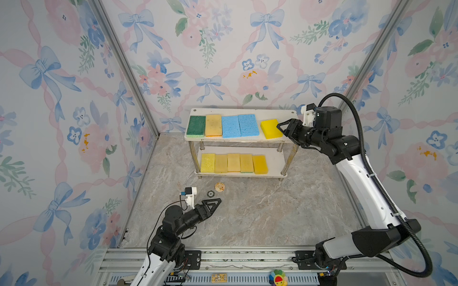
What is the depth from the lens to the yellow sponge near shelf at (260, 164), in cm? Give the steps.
Physical size ≈ 11.4 cm
Opposite edges: (260, 154), (260, 174)
Size in pixels = 174 - 154 = 20 px
Focal length ≈ 180 px
Depth = focal length · physical size / size in pixels = 180 · 11.4 / 20 = 102.6 cm
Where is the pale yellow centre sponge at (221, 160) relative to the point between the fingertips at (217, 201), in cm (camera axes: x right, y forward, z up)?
0.2, 23.9, 16.2
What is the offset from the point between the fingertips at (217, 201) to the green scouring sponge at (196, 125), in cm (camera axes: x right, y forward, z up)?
-8.7, -0.3, 32.2
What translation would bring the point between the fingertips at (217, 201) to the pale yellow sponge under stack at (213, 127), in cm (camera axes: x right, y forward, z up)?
-1.6, -0.8, 31.2
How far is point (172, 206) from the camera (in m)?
0.61
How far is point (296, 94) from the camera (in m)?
1.04
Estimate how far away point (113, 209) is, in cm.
81.4
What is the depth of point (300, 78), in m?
0.97
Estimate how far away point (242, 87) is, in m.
1.00
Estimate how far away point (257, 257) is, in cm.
77.3
